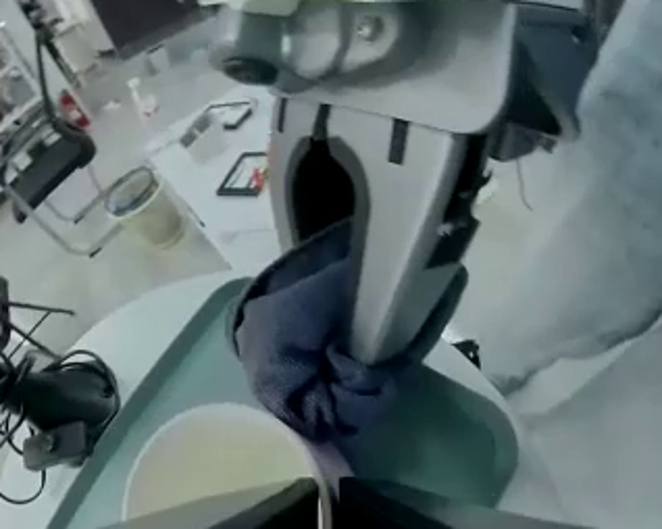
Which one's further back, the point at [357, 132] or the point at [373, 371]?
The point at [373, 371].
Which one's further back, the point at [329, 357] or the point at [196, 59]?
The point at [196, 59].
Which one's further back, the point at [121, 286] or the point at [413, 194]?
The point at [121, 286].
Please tell me the depth of the point at [105, 490] as seen from the camera. Use cm.
16.7 cm.
How far does the point at [105, 490] sit from the point at [121, 286] in cm?
128.5 cm.
How far is the point at [413, 194] to the point at [373, 371] in cm?
6.8 cm.
Tell me how far it is between the point at [196, 59] and the point at [329, 357]. Use cm.
401.7 cm.
